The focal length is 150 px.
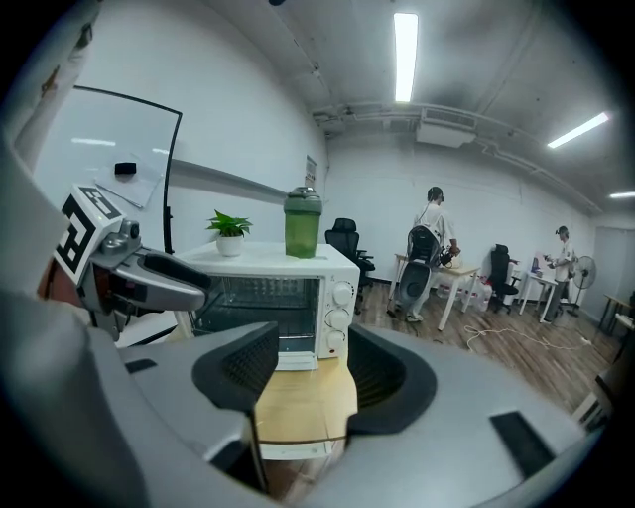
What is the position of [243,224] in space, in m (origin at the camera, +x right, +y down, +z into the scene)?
(-0.153, -0.052, 0.299)

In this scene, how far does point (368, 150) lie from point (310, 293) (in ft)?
10.71

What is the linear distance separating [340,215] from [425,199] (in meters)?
1.72

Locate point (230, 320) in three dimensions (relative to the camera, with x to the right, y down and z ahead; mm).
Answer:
(-285, 243, 436)

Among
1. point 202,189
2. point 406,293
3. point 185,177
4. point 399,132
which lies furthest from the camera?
point 399,132

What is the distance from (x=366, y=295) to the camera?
8.052 ft

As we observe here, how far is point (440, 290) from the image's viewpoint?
7.787 ft

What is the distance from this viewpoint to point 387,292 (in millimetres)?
2579

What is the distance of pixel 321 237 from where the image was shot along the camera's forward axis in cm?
333.6

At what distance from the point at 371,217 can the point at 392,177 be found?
91.3cm

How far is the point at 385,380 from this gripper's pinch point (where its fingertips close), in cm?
6.7

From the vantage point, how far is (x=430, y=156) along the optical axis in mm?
2192

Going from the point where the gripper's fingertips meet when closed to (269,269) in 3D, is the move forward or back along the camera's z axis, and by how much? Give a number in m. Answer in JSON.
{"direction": "forward", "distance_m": 0.163}

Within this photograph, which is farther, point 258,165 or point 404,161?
point 404,161

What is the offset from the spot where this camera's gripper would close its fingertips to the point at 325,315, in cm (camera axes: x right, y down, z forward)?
(3.0, 8.9, 19.8)

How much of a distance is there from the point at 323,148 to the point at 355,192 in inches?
46.05

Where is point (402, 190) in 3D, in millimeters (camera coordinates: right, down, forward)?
(1676, -1118, 2539)

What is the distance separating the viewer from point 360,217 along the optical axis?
295.0 centimetres

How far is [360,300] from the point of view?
221.7 cm

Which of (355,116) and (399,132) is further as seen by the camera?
(399,132)

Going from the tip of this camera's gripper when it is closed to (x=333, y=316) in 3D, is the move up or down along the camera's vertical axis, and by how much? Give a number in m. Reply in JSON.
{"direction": "down", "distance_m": 0.089}

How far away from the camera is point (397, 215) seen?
2.66 m

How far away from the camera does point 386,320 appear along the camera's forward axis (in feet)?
5.67

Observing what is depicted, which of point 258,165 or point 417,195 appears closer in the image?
point 258,165

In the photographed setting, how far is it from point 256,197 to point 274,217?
411 millimetres

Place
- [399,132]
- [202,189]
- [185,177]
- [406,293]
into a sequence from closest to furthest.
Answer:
[185,177], [202,189], [406,293], [399,132]

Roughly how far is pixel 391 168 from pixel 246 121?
2.62m
